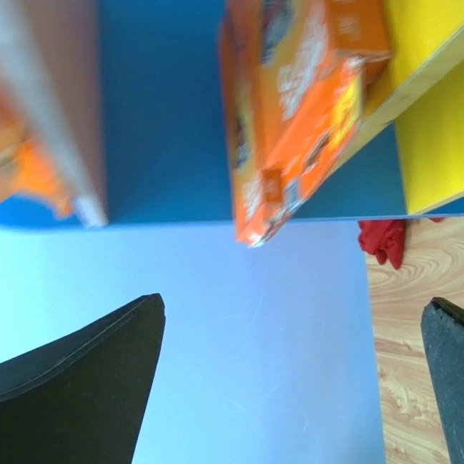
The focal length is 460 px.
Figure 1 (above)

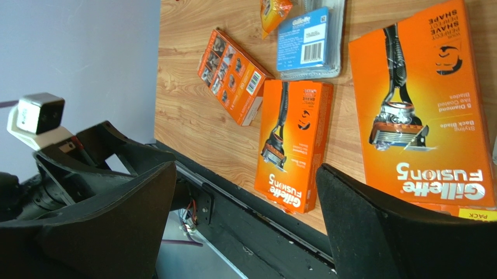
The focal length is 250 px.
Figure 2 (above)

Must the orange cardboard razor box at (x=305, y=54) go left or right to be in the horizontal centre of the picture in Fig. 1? Left.
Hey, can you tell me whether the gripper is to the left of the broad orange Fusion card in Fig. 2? Yes.
